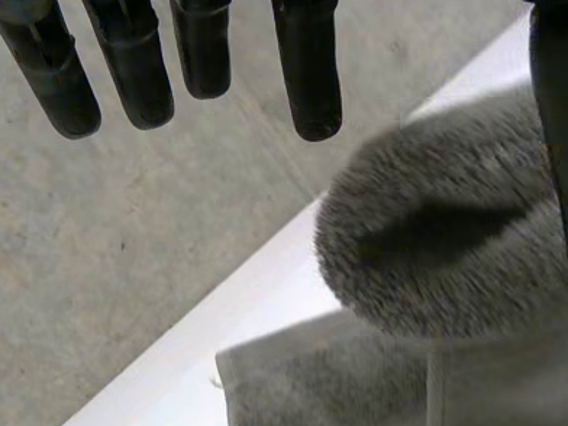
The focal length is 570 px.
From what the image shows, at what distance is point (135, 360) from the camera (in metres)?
0.592

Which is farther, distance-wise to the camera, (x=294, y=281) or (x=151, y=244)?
(x=151, y=244)

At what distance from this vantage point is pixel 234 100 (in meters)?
0.651

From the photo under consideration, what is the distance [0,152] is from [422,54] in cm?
51.1

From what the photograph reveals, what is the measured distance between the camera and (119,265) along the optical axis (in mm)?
594

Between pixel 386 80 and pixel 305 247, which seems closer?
pixel 305 247

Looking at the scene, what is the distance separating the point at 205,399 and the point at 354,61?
0.467 metres

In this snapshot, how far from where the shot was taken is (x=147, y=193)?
60.9 centimetres

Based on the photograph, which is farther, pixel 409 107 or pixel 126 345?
pixel 409 107

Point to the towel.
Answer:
[467, 232]

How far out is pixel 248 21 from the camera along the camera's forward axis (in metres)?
0.662

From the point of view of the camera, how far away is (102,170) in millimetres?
593

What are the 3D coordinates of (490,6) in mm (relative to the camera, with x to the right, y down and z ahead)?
(285, -284, 797)

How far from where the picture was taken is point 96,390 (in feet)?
1.886

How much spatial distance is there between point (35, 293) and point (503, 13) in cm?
70.0

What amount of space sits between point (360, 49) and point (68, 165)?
0.369m

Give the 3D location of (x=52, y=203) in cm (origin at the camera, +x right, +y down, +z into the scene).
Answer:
(-22.8, -0.8, 57.4)

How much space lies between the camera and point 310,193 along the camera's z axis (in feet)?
2.238
